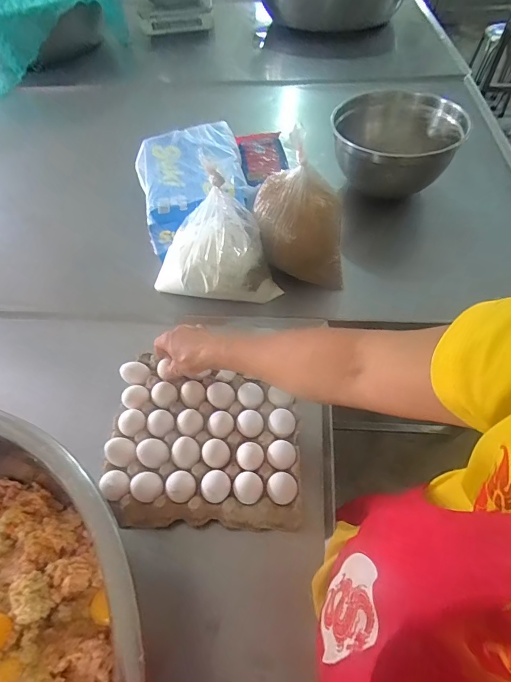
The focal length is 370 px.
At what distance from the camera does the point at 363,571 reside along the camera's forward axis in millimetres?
316

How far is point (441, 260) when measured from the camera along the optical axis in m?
0.878

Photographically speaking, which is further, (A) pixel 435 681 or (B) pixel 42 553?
(B) pixel 42 553

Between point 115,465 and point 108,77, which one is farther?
point 108,77

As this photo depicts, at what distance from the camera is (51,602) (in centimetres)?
41.1

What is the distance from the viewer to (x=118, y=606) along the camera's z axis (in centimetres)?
33.7

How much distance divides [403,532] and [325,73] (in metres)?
1.654

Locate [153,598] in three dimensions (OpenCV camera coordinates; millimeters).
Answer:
(-180, 457, 661)

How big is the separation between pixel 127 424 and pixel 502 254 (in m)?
0.883

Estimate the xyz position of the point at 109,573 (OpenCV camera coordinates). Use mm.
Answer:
(-136, 218, 349)

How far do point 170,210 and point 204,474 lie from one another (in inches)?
21.98

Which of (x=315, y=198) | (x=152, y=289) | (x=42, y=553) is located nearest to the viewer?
(x=42, y=553)

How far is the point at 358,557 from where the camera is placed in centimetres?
33.4

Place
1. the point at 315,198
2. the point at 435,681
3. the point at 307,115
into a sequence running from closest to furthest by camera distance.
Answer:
1. the point at 435,681
2. the point at 315,198
3. the point at 307,115

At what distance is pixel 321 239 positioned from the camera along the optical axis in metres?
0.746

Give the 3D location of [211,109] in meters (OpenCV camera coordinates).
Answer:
(-0.175, -0.929, 1.495)

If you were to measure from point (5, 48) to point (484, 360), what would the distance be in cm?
185.6

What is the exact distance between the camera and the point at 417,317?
35.32 inches

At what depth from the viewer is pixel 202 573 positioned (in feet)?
2.355

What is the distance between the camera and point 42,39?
4.281ft

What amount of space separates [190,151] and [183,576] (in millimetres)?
931

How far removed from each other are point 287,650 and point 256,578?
0.123m

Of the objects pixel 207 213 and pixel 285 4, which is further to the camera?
pixel 285 4
